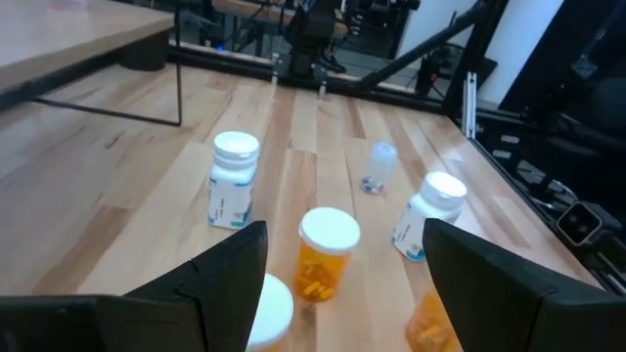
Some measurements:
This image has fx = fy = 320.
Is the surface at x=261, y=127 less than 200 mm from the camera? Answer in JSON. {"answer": false}
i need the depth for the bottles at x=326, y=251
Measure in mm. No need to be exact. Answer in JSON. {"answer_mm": 220}
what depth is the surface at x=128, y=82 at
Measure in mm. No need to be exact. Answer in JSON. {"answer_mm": 544}
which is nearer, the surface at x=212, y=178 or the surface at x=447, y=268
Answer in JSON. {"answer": "surface at x=447, y=268"}
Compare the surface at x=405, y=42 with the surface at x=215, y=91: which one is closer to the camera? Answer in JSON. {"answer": "surface at x=215, y=91"}
